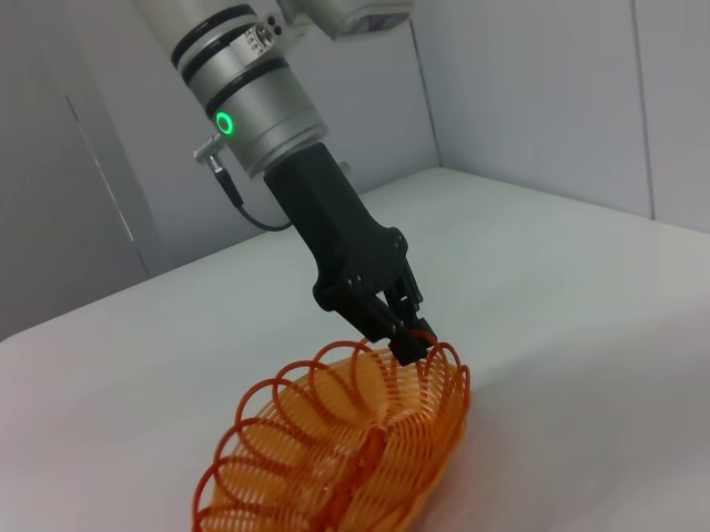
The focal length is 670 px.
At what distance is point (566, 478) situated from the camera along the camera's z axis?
34.8 cm

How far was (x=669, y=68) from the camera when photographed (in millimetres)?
514

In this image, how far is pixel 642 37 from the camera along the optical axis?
0.529 m

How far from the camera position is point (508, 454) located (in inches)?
14.77

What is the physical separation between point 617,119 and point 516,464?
1.146ft

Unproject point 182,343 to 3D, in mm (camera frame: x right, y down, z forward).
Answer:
(-168, 71, 629)

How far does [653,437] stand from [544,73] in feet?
1.342

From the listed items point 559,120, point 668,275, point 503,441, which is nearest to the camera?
point 503,441

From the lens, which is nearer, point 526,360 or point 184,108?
point 526,360

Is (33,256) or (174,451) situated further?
(33,256)

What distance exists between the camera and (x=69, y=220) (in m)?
1.028

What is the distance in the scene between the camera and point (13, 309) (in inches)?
40.95

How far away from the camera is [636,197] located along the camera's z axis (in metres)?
0.599

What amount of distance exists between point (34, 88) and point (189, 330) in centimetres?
53.8

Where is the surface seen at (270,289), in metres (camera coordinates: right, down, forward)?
(-0.095, 0.023, 0.688)

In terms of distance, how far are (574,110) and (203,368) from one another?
0.411m

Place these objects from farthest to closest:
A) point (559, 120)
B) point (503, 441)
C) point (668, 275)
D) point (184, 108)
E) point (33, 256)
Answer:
point (33, 256)
point (184, 108)
point (559, 120)
point (668, 275)
point (503, 441)

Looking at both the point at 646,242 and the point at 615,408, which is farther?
the point at 646,242

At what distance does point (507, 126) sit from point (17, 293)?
77.0 cm

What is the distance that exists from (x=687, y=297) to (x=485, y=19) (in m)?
0.388

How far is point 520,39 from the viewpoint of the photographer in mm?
671

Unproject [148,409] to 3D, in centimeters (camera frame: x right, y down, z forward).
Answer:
(-16.9, 11.2, 53.2)

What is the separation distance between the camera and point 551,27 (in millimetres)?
623
